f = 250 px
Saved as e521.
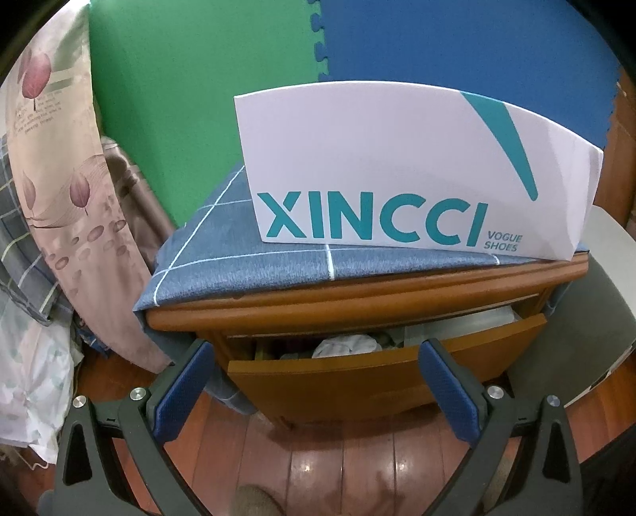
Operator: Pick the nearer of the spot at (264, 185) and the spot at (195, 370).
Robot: spot at (195, 370)
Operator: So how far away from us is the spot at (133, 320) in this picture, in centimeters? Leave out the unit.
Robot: 46.8
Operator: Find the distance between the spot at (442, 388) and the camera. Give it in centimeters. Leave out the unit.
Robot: 7.9
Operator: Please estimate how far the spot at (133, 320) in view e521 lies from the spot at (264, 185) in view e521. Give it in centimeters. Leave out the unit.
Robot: 54.8
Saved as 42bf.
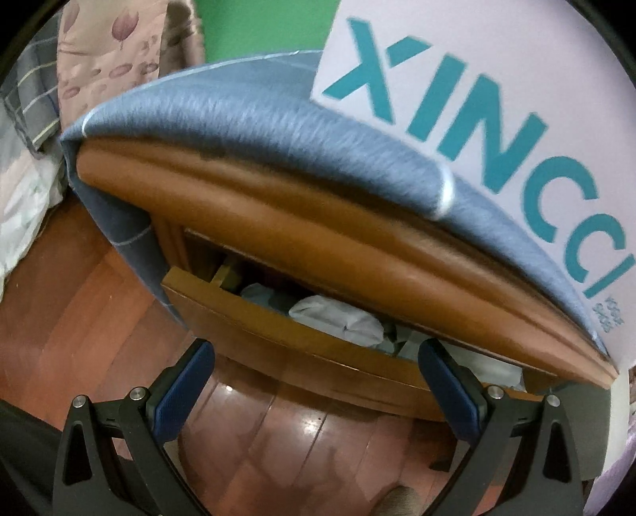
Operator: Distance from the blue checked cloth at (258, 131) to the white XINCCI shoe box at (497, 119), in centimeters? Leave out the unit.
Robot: 8.0
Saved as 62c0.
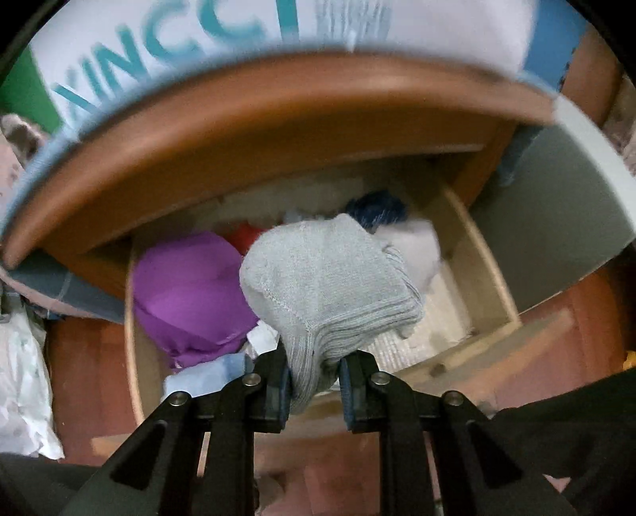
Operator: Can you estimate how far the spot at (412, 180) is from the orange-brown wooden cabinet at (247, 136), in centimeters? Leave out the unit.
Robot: 26.2
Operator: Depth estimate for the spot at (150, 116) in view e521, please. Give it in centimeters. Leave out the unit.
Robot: 42.6
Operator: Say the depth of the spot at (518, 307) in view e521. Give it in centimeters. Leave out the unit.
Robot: 25.7
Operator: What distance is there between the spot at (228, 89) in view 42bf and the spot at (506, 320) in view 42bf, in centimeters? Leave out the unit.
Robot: 12.2
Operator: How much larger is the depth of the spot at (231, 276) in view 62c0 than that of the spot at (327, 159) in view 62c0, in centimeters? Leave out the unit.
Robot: 8.1
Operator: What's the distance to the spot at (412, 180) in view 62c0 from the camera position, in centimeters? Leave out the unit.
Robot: 29.2
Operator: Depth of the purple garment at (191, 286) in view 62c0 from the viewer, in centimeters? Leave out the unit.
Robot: 20.6
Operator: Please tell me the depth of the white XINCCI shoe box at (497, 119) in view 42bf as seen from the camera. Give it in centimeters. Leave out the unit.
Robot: 5.6
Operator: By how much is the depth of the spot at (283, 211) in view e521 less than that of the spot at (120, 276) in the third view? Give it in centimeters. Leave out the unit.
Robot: 3.1
